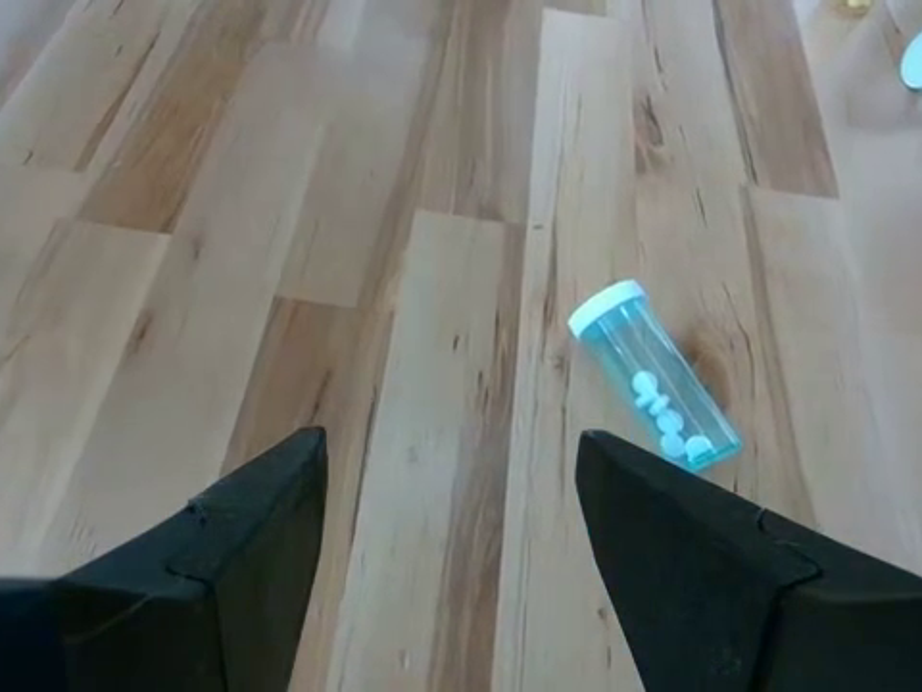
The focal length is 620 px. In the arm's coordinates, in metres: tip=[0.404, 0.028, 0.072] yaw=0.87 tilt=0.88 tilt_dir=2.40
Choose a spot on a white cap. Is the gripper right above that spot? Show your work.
White cap: pixel (623, 291)
Going straight down, the gripper lands at: (429, 562)
Gap right in the image: about 0.061 m
Gap up in the image: about 0.079 m
Image right, in the arm's axes = (cos(yaw), sin(yaw)) = (cos(0.87), sin(0.87)) = (0.645, 0.764)
Image up, in the arm's axes = (-sin(yaw), cos(yaw)) = (-0.764, 0.645)
Move = gap right * image right + gap up * image up = 0.061 * (0.645, 0.764) + 0.079 * (-0.764, 0.645) = (-0.021, 0.098) m
Goal = tip + move = (0.404, 0.028) + (-0.021, 0.098) = (0.383, 0.126) m
Length of the move = sqrt((-0.021)^2 + 0.098^2) = 0.100 m
Lined up (within 0.02 m)? 0.100 >= 0.02, so no
